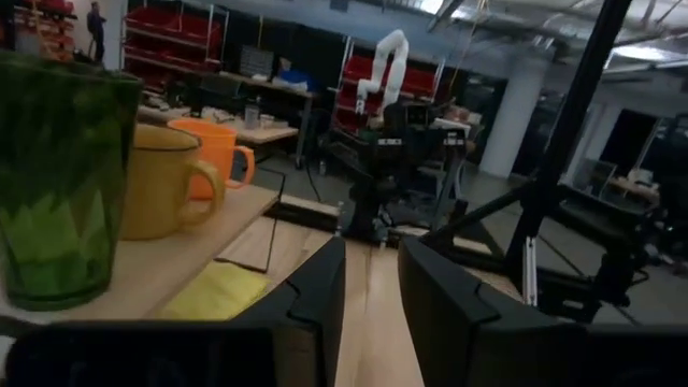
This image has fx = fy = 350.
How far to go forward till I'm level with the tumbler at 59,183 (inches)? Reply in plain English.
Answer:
Close to 3.8 inches.
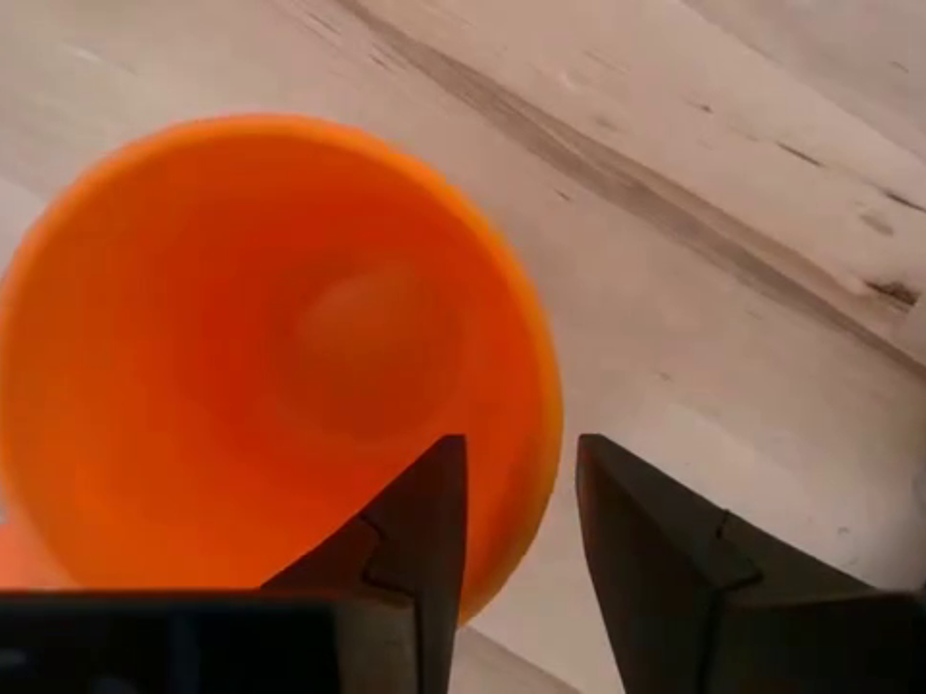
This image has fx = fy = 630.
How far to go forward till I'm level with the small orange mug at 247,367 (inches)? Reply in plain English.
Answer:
Close to 2.3 inches.
